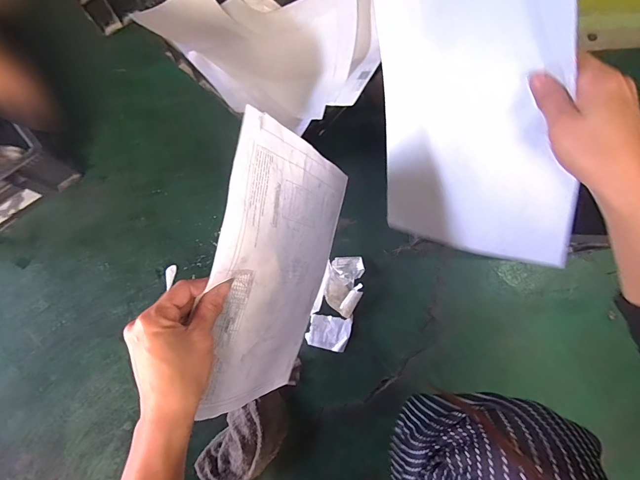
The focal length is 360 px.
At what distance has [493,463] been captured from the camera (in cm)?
25.6

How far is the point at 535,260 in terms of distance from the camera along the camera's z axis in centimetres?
36.5

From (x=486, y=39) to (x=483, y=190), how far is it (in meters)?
0.143

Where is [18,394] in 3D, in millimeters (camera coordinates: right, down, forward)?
(-479, 245, 569)

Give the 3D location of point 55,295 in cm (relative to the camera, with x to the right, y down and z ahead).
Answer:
(-44.7, 9.4, 60.5)

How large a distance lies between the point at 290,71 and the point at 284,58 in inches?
1.30

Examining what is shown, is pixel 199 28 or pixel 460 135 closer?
pixel 460 135

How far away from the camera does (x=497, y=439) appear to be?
261 millimetres

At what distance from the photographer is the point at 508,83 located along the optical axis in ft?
1.055

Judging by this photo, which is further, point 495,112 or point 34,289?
point 34,289

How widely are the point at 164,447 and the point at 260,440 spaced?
328 mm

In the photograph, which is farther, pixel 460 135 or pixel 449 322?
pixel 449 322

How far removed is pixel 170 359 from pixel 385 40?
381mm

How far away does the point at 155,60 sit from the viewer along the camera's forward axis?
711mm

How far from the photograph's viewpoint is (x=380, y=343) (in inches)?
23.57

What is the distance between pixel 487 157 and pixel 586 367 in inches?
18.60

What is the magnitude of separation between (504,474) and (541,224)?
0.732 feet

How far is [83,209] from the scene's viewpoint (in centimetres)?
62.9

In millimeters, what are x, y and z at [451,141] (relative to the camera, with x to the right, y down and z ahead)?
(141, -106, 386)

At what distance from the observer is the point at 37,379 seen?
0.573 m

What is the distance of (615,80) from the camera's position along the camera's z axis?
0.809ft
